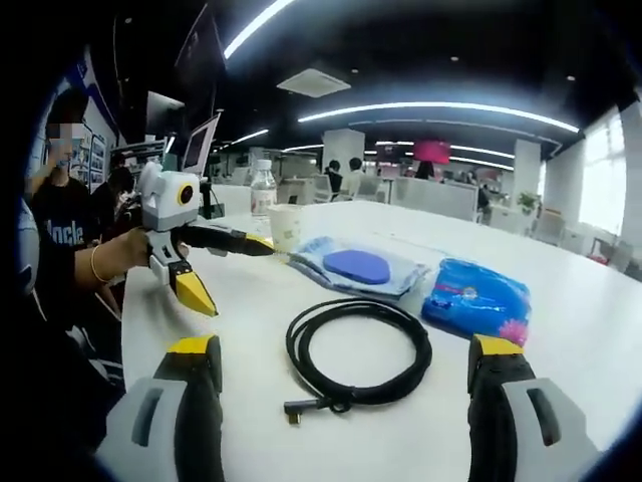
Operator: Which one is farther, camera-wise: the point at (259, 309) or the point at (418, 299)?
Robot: the point at (418, 299)
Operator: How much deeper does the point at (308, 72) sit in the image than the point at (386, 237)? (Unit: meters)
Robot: approximately 1.752 m
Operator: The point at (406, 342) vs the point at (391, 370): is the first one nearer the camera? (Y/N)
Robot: N
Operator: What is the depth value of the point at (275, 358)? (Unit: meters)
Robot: approximately 0.164 m
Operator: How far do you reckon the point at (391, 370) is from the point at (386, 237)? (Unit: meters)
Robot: approximately 0.427 m
